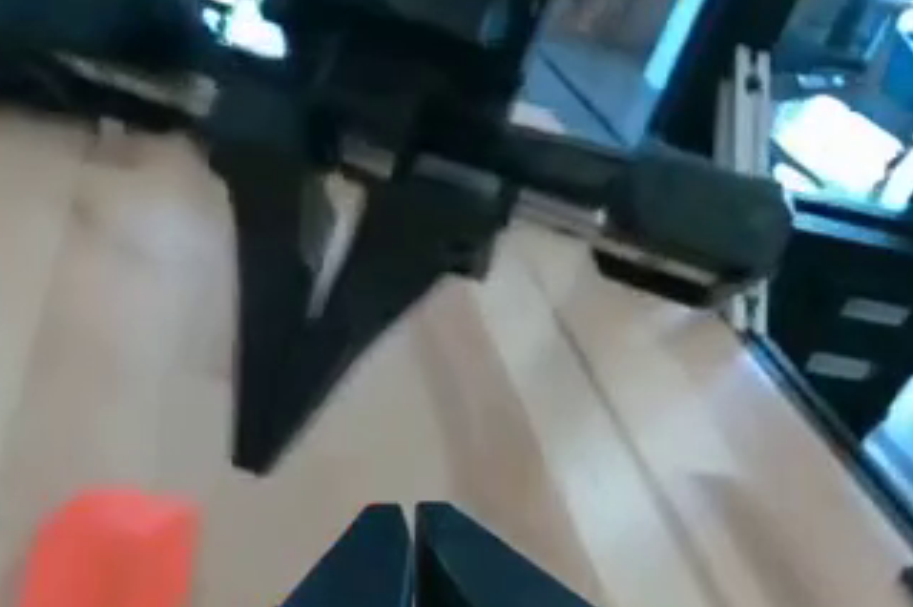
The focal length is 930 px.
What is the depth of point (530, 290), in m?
0.435
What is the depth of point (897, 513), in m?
0.354
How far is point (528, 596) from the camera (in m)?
0.079
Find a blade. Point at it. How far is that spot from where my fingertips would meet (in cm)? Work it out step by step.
Where the fingertips would meet: pixel (415, 546), depth ≈ 11.0 cm
Blade: pixel (110, 599), depth ≈ 22.6 cm
Forward = object depth − fingertip depth = 22.6 − 11.0 = 11.6 cm
Right of the fingertips ≈ -6.4 cm
Down from the fingertips ≈ 3.4 cm
Total distance = √(forward² + right² + down²) = √(11.6² + (-6.4)² + 3.4²) = 13.7 cm
